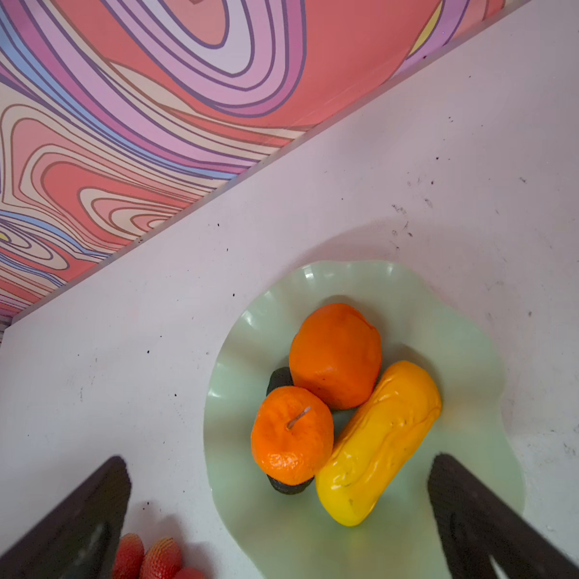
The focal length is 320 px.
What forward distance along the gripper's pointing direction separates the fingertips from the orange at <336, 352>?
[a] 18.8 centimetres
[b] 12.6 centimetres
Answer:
b
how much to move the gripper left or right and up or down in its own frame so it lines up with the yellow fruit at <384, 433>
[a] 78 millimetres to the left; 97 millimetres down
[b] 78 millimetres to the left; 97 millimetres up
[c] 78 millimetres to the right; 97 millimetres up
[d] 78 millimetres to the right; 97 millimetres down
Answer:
d
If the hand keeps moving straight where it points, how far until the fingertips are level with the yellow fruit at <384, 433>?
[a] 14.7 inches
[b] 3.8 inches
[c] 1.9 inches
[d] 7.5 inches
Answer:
b
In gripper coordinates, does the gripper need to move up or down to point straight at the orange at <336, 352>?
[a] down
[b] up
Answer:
a
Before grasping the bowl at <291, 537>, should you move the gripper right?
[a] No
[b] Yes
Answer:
b
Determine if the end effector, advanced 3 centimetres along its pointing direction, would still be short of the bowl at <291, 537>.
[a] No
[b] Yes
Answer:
b
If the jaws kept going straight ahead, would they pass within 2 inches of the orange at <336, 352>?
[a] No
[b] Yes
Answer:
a
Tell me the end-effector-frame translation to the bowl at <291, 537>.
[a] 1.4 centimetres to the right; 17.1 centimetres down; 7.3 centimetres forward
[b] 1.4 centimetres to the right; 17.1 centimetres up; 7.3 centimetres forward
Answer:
a
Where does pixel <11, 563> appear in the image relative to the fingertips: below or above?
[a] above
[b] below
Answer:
b
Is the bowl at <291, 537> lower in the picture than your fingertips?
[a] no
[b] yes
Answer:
b
